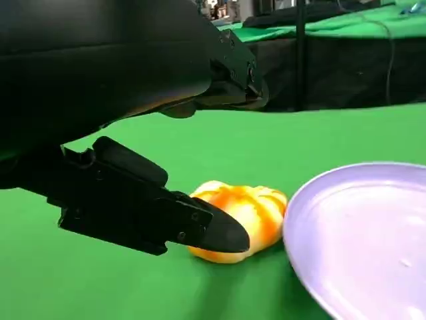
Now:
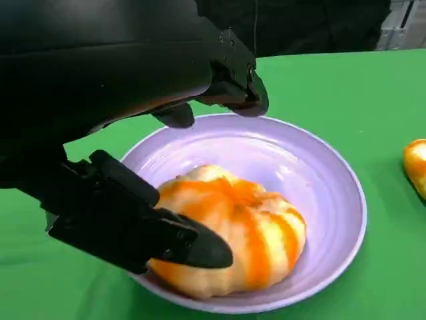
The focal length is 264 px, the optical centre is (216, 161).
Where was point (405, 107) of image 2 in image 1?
out of view
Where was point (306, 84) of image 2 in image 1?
out of view
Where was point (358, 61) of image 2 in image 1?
out of view
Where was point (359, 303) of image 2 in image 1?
out of view
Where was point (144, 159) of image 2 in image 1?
[309, 200]
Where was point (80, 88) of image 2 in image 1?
on the gripper
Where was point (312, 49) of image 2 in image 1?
out of view
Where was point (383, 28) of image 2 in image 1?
out of view
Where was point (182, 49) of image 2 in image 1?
on the gripper
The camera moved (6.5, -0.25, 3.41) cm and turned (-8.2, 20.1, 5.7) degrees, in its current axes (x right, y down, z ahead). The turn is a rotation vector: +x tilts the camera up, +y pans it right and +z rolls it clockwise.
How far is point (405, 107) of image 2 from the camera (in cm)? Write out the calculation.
Match in image 1: out of view, so can't triangulate
Estimated depth ≈ 32.2 cm
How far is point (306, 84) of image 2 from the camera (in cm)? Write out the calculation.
Match in image 1: out of view, so can't triangulate
Estimated depth ≈ 38.1 cm
